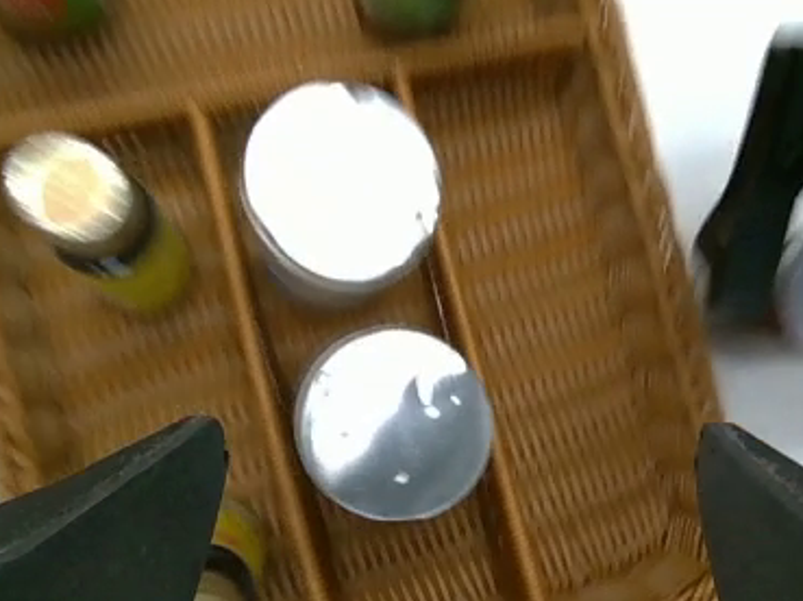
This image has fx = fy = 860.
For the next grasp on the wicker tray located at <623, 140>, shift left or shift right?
Right, judging by the image.
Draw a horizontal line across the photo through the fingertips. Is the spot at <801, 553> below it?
Yes.
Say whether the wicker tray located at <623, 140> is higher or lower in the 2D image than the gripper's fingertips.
In the 2D image, the wicker tray located at <623, 140> appears higher than the gripper's fingertips.
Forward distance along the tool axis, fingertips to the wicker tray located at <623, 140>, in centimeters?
About 23.2cm, forward only.
